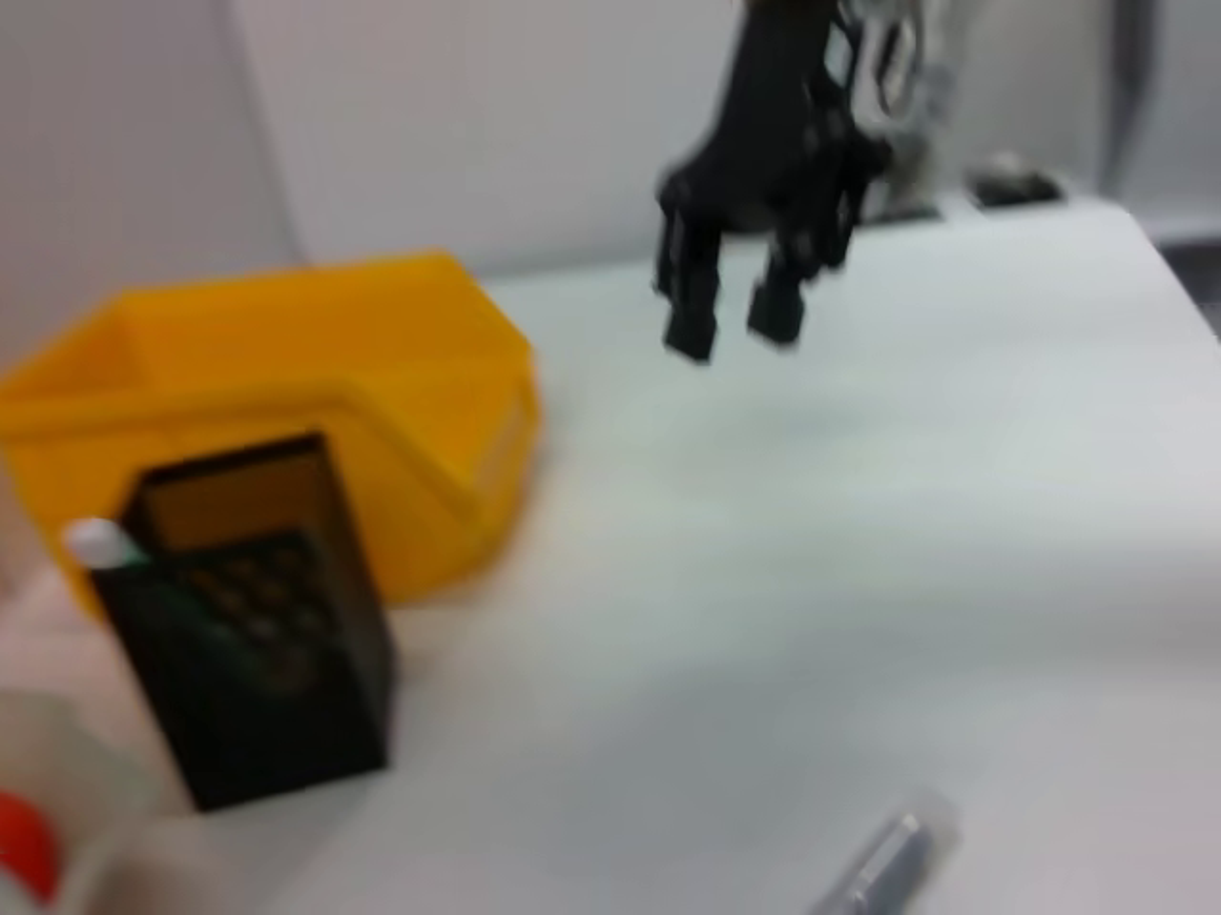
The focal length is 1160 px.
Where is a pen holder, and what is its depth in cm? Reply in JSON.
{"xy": [248, 620], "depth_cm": 37.8}
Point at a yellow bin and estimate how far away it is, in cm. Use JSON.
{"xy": [392, 357], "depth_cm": 59.3}
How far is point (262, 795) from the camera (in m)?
0.421
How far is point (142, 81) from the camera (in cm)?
74.5
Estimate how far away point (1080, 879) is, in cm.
32.7
